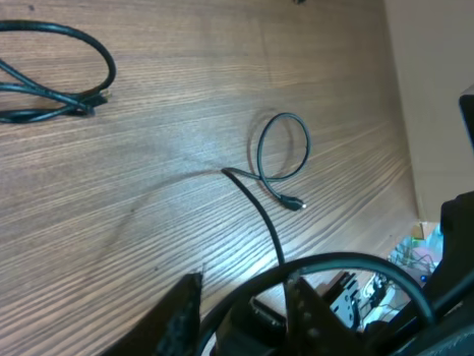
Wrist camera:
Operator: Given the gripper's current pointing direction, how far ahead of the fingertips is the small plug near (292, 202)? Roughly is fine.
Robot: 358 mm or so.
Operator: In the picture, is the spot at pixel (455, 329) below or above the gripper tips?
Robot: In the picture, the spot at pixel (455, 329) is below the gripper tips.
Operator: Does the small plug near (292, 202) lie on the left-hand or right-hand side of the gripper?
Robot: My answer: right.
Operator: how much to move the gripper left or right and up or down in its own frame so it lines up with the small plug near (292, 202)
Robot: Go 65 mm right and 185 mm down.
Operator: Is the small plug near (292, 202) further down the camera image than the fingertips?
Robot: No.
